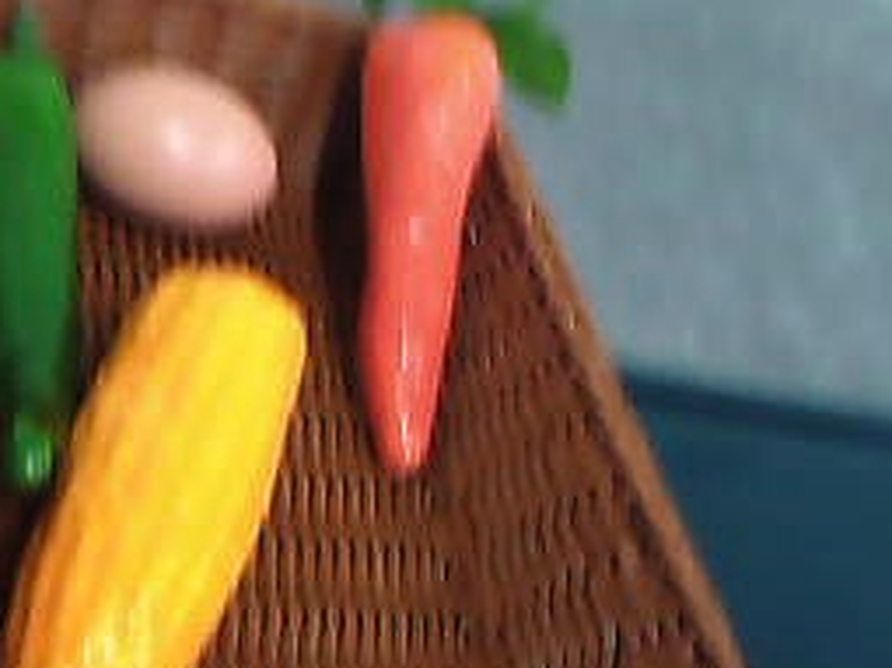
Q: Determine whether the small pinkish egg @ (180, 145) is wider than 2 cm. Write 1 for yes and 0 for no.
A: 1
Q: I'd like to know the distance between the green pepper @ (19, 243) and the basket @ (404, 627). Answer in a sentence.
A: A string stretched from the green pepper @ (19, 243) to the basket @ (404, 627) would measure 13.5 cm.
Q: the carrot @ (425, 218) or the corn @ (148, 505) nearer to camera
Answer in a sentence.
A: Depth-wise, of the carrot @ (425, 218) and the corn @ (148, 505), the nearer is the corn.
